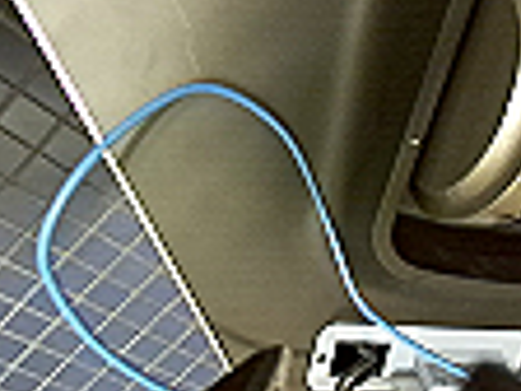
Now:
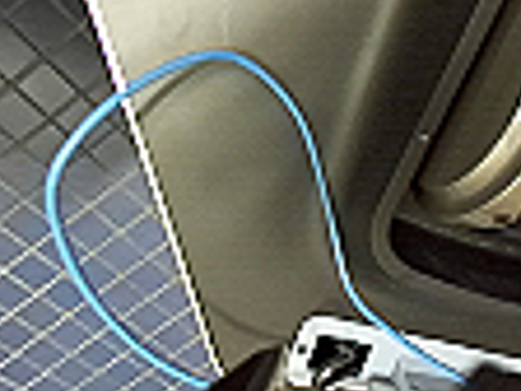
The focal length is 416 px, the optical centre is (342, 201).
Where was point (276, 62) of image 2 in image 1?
[252, 83]
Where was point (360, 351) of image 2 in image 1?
[379, 352]
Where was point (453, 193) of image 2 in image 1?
[453, 197]
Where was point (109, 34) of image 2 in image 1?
[73, 85]
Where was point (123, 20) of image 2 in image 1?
[85, 66]
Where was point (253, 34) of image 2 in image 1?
[223, 58]
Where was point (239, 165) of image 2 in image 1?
[230, 192]
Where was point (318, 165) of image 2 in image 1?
[311, 180]
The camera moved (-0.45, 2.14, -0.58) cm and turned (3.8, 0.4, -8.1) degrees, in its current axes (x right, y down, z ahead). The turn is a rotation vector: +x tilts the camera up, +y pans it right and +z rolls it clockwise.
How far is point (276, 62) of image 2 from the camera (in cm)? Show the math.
Match in image 1: (252, 83)
Lens distortion: small
With the camera's turn undone = (252, 83) rotated by (-3.8, -0.4, 8.1) degrees = (266, 101)
Parallax in y = 101 − 62 = 39 px
Pixels from centre = 101 − 201 = -100 px
Depth = (focal length × move down − pixels from centre × move ahead) / parallax = (416 × 2.14 − (-100) × (-0.58)) / 39 = (890.24 − 58) / 39 = 832.24 / 39 = 21.3 cm
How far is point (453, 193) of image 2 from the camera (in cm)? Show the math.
Match in image 1: (453, 197)
Lens distortion: small
With the camera's turn undone = (453, 197) rotated by (-3.8, -0.4, 8.1) degrees = (448, 240)
Parallax in y = 240 − 193 = 47 px
Pixels from centre = 240 − 201 = 39 px
Depth = (focal length × move down − pixels from centre × move ahead) / parallax = (416 × 2.14 − 39 × (-0.58)) / 47 = (890.24 − (-22.62)) / 47 = 912.86 / 47 = 19.4 cm
